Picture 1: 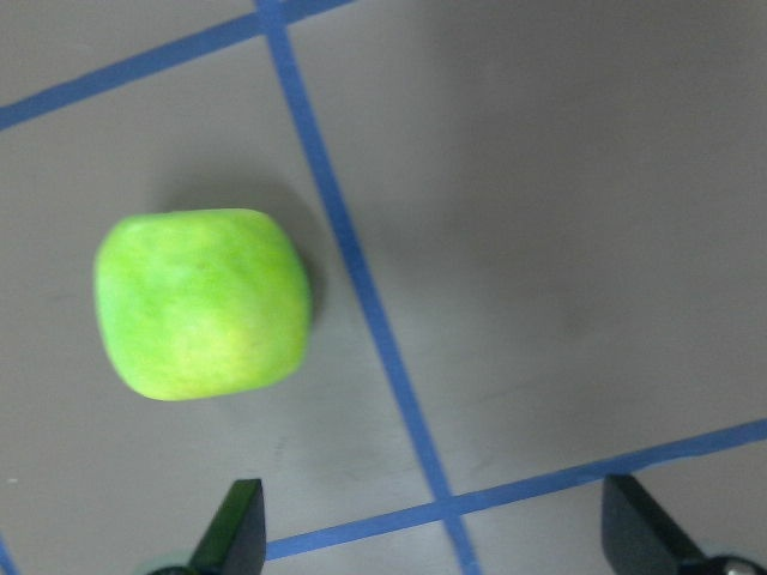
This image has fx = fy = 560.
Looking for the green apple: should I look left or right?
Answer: Left.
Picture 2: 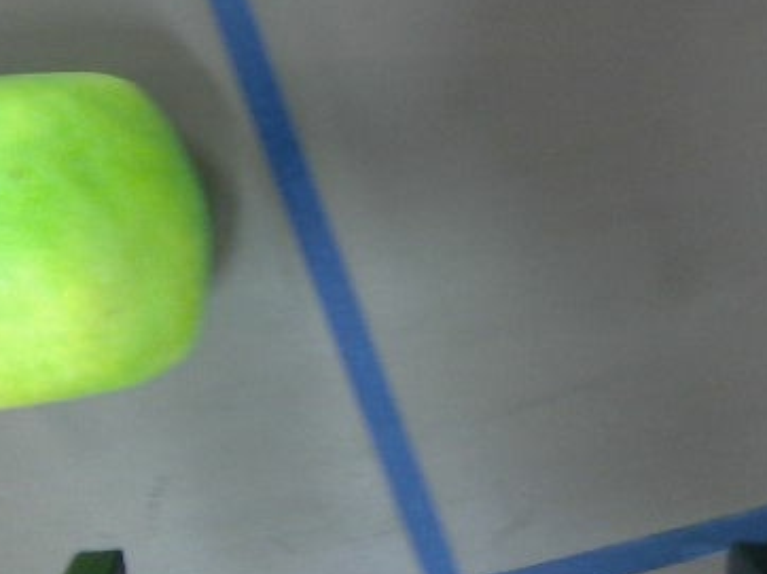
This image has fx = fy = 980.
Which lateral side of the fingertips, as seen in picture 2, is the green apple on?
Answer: Left.
